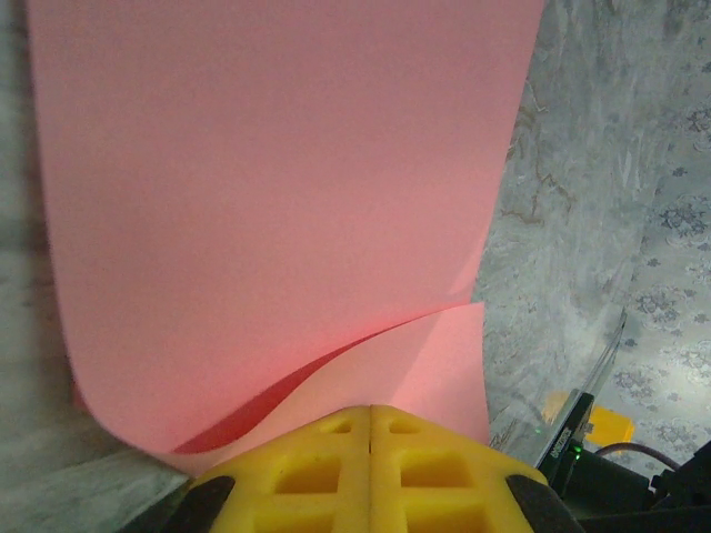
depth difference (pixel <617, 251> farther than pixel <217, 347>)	29.4 centimetres.
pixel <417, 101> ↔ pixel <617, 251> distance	33.7 centimetres.
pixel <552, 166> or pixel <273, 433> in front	Pixel <273, 433>.
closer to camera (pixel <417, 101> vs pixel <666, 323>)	Pixel <417, 101>.
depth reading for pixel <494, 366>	16.9 centimetres.
